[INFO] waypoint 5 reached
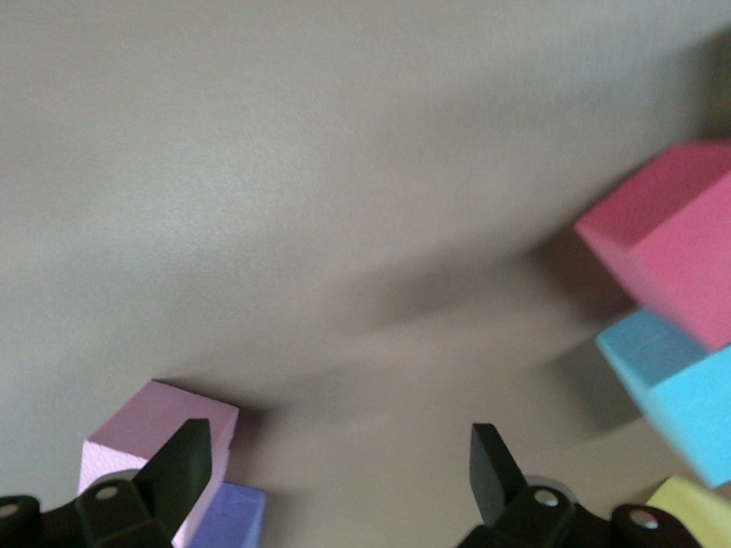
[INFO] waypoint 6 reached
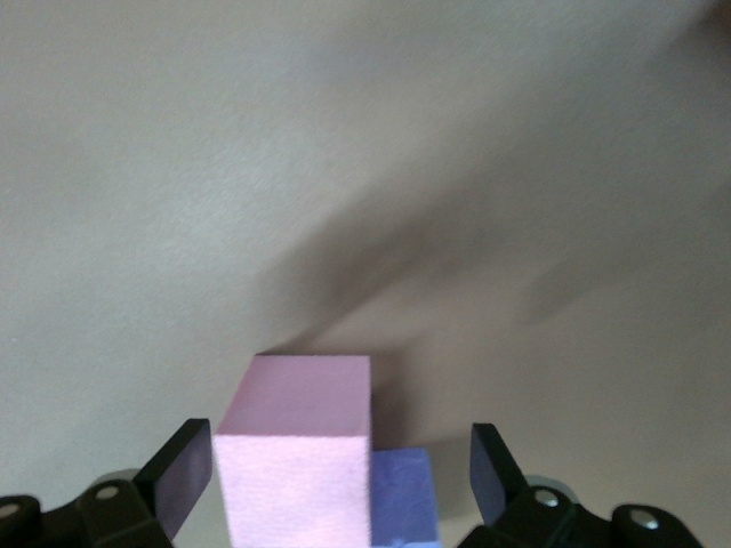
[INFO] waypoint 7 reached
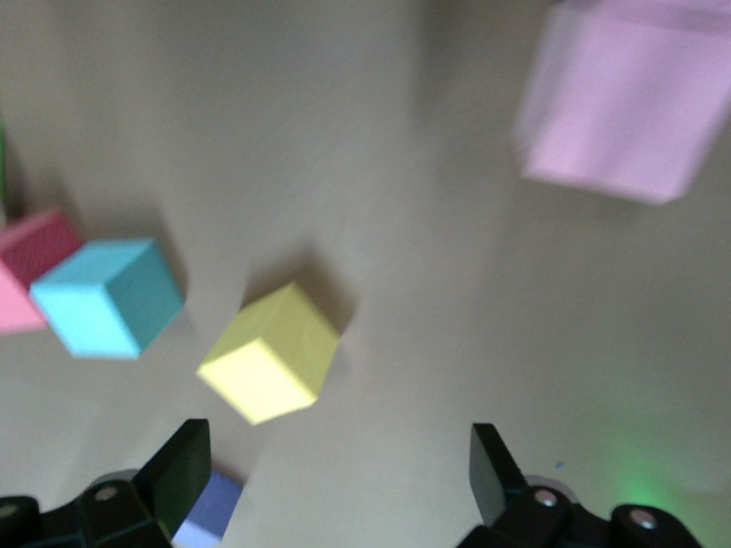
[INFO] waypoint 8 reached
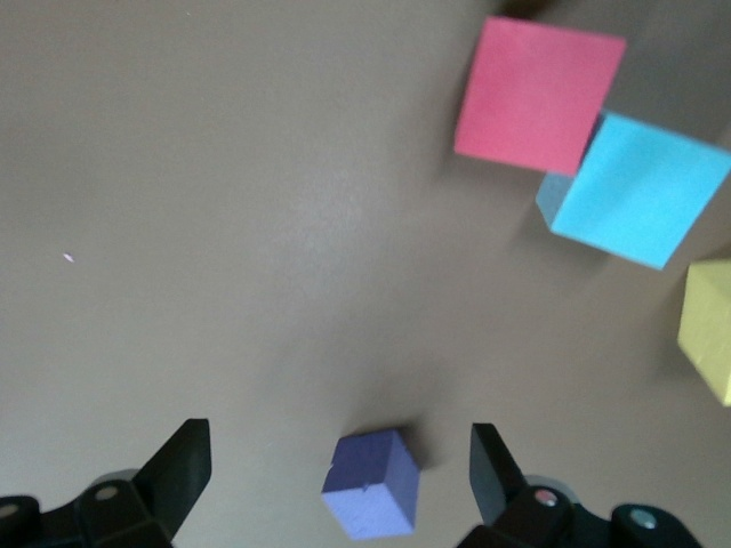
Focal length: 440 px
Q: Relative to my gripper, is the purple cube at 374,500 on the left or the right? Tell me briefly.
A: Going by the photo, right.
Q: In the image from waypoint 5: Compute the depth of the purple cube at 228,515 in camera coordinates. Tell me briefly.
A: Maybe 0.271 metres.
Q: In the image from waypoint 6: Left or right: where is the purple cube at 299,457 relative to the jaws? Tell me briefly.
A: The answer is left.
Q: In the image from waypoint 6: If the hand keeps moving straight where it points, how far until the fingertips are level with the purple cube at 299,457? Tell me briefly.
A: The purple cube at 299,457: 0.006 metres.
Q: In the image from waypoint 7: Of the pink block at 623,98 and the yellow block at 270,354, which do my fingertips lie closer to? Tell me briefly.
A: It would be the yellow block.
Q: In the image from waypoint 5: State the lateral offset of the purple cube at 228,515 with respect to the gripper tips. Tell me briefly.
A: I'd say 0.076 metres to the left.
